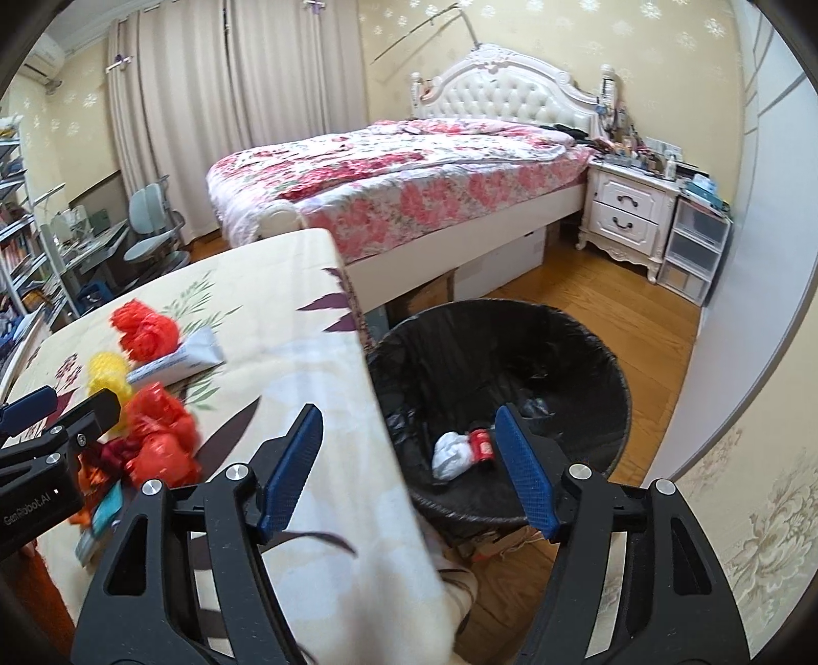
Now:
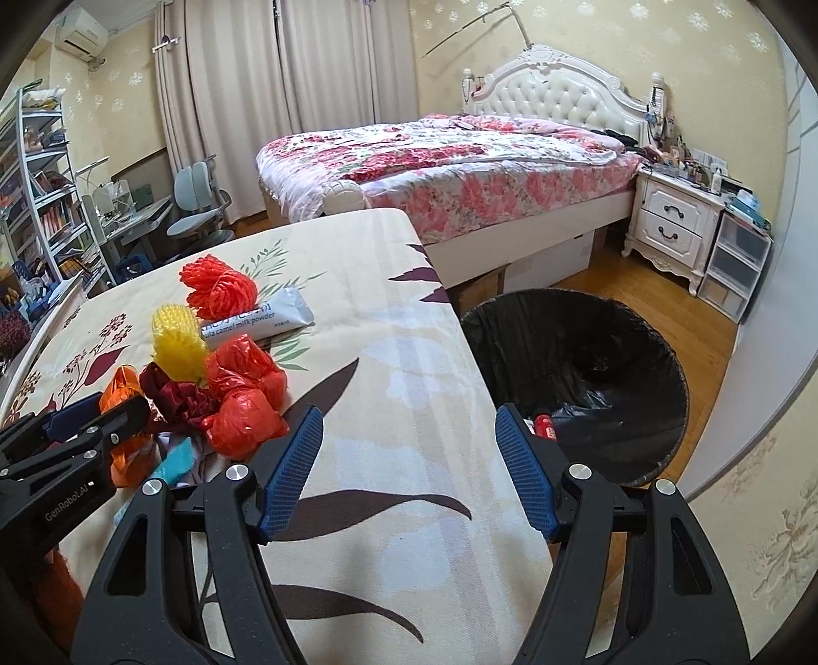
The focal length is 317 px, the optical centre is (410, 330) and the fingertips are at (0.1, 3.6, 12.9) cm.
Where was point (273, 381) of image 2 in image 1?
[182, 426]
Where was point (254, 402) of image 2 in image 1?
[166, 446]
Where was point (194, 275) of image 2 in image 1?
[121, 321]
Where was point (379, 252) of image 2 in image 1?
[294, 280]
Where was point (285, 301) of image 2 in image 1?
[199, 341]
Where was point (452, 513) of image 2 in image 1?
[338, 551]
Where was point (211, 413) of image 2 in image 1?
[133, 457]
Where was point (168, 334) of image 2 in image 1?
[97, 384]
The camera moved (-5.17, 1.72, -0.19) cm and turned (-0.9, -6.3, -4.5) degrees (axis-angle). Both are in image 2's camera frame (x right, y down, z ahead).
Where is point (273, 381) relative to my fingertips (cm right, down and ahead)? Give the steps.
Match in image 1: (182, 426)
Lens distortion: too large to triangulate
Estimated depth: about 17.6 cm
Right of the camera: about -8.3 cm
Down from the camera: about 3.1 cm
From the fingertips = (right, down, depth) - fingertips = (-8.3, 3.1, 17.6) - (0.1, 3.6, 12.9) = (-8.4, -0.5, 4.7) cm
Between the fingers? no
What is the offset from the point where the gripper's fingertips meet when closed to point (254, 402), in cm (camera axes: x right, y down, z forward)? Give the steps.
Match in image 1: (166, 446)
Lens distortion: too large to triangulate
Estimated depth: about 15.0 cm
Right of the camera: about -8.3 cm
Down from the camera: about 3.8 cm
From the fingertips = (right, down, depth) - fingertips = (-8.3, 3.8, 15.0) - (0.1, 3.6, 12.9) = (-8.4, 0.2, 2.1) cm
Between the fingers? no
